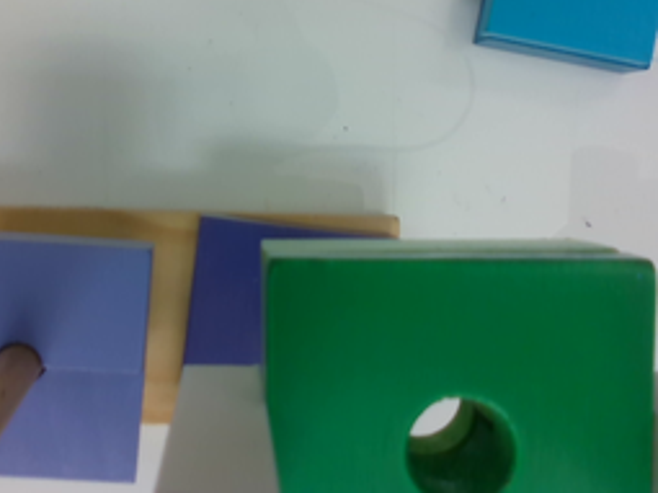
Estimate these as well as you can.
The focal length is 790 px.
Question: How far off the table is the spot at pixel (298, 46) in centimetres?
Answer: ~0.0 cm

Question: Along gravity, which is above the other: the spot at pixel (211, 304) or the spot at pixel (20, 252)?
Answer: The spot at pixel (20, 252)

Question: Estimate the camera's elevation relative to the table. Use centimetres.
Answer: ~33.3 cm

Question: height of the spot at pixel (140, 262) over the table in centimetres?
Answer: ~8.7 cm

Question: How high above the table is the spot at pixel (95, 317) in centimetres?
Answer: ~8.8 cm

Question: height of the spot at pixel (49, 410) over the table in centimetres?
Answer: ~8.2 cm

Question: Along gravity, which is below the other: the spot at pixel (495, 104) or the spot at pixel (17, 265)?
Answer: The spot at pixel (495, 104)

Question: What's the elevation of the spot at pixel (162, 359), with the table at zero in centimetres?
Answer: ~1.9 cm

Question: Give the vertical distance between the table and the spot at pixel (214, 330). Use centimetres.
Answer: ~3.5 cm

